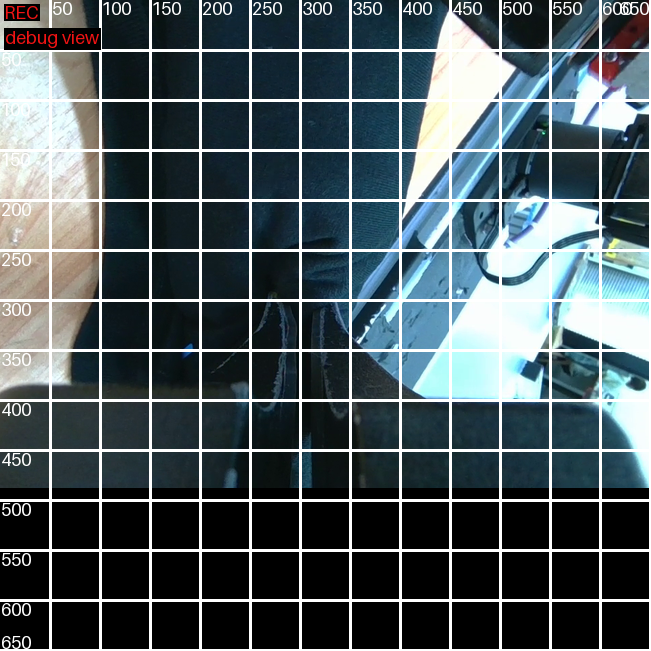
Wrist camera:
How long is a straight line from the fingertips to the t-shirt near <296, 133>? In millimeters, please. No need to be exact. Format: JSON {"answer_mm": 58}
